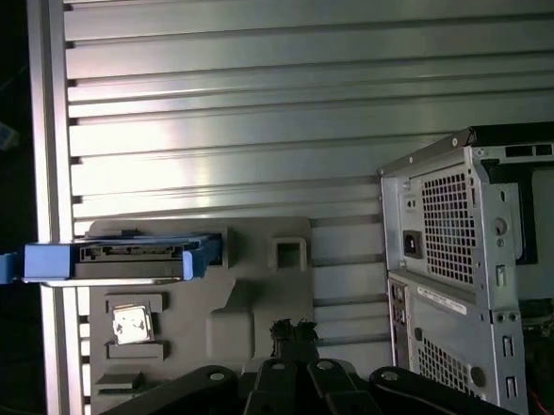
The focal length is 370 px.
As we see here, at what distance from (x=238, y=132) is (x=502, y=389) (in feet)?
0.953

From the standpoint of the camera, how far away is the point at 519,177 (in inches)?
8.20

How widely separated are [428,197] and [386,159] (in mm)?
87

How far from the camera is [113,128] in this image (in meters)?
0.367

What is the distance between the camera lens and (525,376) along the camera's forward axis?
0.201m

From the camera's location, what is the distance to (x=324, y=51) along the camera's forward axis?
0.377 m

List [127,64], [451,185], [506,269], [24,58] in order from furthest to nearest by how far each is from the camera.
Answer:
[24,58] > [127,64] > [451,185] > [506,269]

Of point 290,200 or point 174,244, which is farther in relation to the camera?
point 290,200

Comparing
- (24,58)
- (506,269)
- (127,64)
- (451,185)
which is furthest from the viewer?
(24,58)

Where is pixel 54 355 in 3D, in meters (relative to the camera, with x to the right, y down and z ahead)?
(-0.218, 0.145, 0.357)

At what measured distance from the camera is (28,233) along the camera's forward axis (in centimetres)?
112.6

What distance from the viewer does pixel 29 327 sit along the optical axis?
1121 millimetres

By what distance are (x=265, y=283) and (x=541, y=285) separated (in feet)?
0.725

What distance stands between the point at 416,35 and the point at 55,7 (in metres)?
0.370

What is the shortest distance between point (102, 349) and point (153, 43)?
0.303 metres

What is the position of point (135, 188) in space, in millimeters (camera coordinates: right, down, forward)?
(-141, -19, 366)

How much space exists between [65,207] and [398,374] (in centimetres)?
35.5

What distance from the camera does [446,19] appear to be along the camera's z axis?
38.3cm

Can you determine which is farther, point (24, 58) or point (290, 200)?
point (24, 58)

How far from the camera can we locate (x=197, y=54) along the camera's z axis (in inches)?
14.66

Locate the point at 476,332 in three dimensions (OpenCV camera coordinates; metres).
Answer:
(0.115, 0.072, 0.216)

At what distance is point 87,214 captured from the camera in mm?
363

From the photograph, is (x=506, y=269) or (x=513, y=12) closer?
(x=506, y=269)
